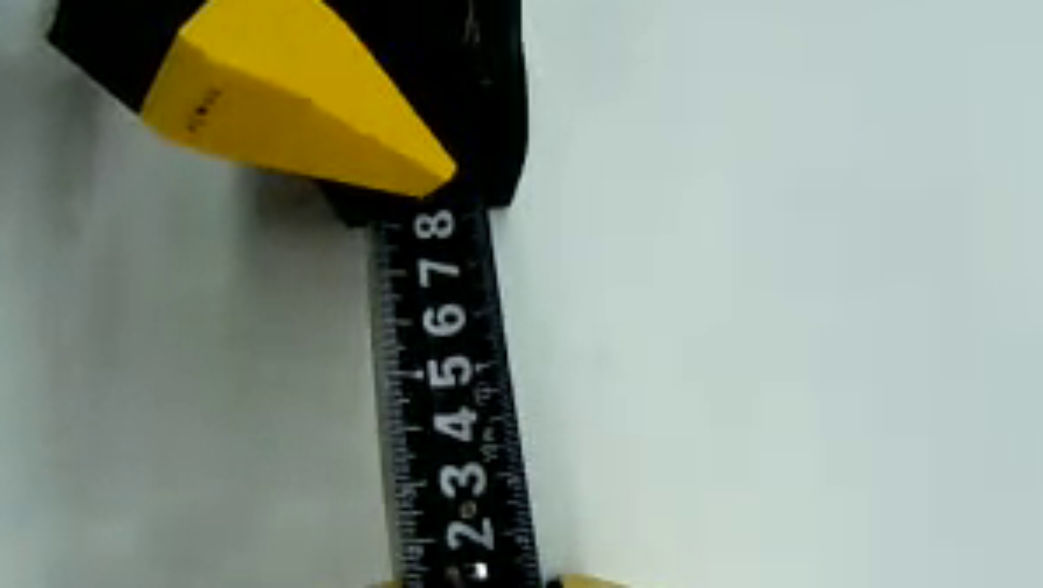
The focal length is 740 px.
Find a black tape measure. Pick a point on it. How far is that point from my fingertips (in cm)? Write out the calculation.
Where the fingertips would meet: pixel (507, 568), depth ≈ 12.5 cm
Black tape measure: pixel (460, 509), depth ≈ 11.5 cm
Ahead = object depth - fingertip depth = 11.5 - 12.5 = -1.0 cm
Right of the fingertips ≈ -0.8 cm
Down from the fingertips ≈ -1.6 cm
Straight-line distance = √(ahead² + right² + down²) = √((-1.0)² + (-0.8)² + (-1.6)²) = 2.0 cm
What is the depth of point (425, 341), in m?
0.129
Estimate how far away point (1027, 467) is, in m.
0.124
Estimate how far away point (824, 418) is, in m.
0.134
